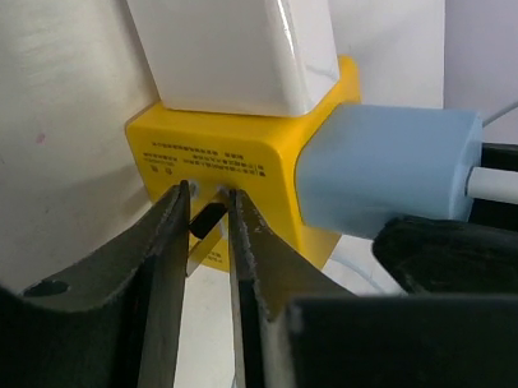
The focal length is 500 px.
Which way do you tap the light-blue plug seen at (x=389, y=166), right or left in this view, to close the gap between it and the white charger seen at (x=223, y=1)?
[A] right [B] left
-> [B] left
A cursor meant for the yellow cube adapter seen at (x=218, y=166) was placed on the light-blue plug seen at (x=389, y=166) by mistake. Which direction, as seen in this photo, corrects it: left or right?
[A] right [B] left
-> [B] left
